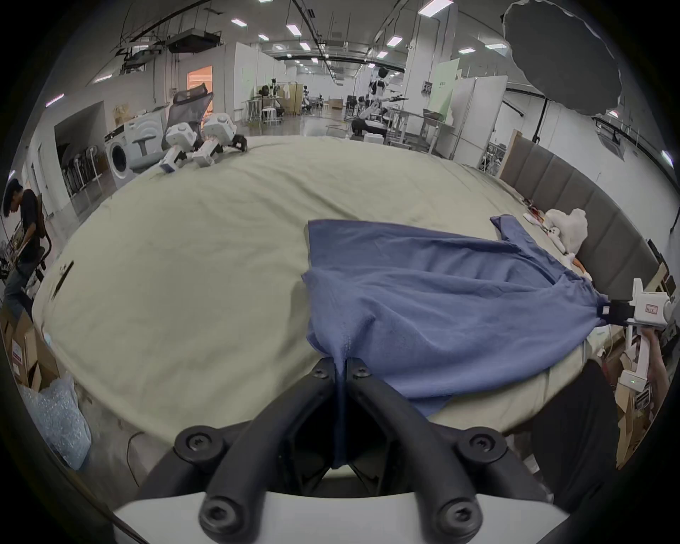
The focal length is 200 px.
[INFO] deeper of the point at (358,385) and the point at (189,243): point at (189,243)
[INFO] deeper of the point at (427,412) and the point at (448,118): point at (448,118)
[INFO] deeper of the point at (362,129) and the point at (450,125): point at (362,129)
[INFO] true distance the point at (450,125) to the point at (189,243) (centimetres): 410
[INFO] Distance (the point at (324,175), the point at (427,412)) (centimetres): 52
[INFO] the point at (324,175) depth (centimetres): 48
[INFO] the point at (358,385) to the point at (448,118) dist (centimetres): 422
